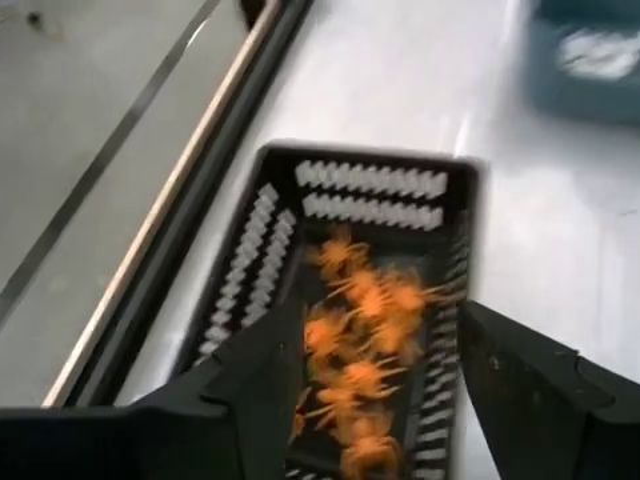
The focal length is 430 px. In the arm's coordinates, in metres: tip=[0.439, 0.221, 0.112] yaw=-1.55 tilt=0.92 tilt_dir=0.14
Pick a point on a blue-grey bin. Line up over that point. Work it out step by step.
Blue-grey bin: pixel (636, 102)
Where the gripper would land: (404, 405)
Error right in the picture ≈ 0.140 m
Error up in the picture ≈ 0.148 m
Picture right, in the arm's axes = (cos(yaw), sin(yaw)) = (cos(-1.55), sin(-1.55)) = (0.021, -1.000)
Picture up, in the arm's axes = (-sin(yaw), cos(yaw)) = (1.000, 0.021)
Move = error right × picture right + error up × picture up = 0.140 × (0.021, -1.000) + 0.148 × (1.000, 0.021) = (0.151, -0.137) m
Goal = tip + move = (0.439, 0.221) + (0.151, -0.137) = (0.590, 0.084) m
Length of the move = √(0.151² + (-0.137)²) = 0.204 m
Already lined up (within 0.02 m)? 0.204 ≥ 0.02, so no
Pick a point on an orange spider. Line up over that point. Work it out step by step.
Orange spider: pixel (340, 258)
Where the gripper would land: (404, 405)
Error right in the picture ≈ -0.027 m
Error up in the picture ≈ 0.075 m
Picture right, in the arm's axes = (cos(yaw), sin(yaw)) = (cos(-1.55), sin(-1.55)) = (0.021, -1.000)
Picture up, in the arm's axes = (-sin(yaw), cos(yaw)) = (1.000, 0.021)
Move = error right × picture right + error up × picture up = -0.027 × (0.021, -1.000) + 0.075 × (1.000, 0.021) = (0.074, 0.029) m
Goal = tip + move = (0.439, 0.221) + (0.074, 0.029) = (0.513, 0.250) m
Length of the move = √(0.074² + 0.029²) = 0.079 m
Already lined up (within 0.02 m)? 0.079 ≥ 0.02, so no
